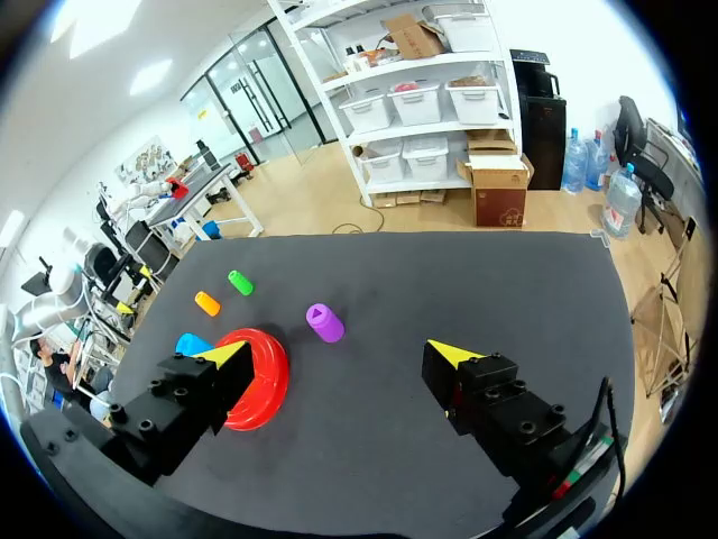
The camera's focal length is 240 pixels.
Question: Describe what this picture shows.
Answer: A gripper with yellow-tipped jaws is over a dark grey table holding a red round dish and several colourful cylinder-like objects, with shelves and office furniture in the room behind.

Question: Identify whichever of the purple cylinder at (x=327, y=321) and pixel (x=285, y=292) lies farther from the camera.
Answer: Pixel (x=285, y=292)

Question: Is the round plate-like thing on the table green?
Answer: No, it's red.

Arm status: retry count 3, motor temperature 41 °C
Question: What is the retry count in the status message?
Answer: The retry count is 3.

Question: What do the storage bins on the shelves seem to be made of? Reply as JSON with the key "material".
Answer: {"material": "plastic"}

